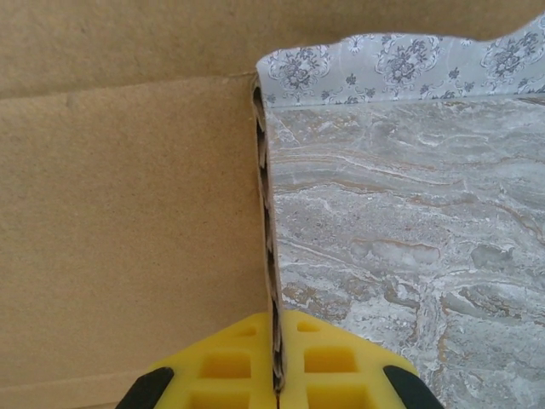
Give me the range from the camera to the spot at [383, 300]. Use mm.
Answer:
242 mm
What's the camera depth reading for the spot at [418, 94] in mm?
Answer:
388 mm
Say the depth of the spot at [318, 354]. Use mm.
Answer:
71 mm
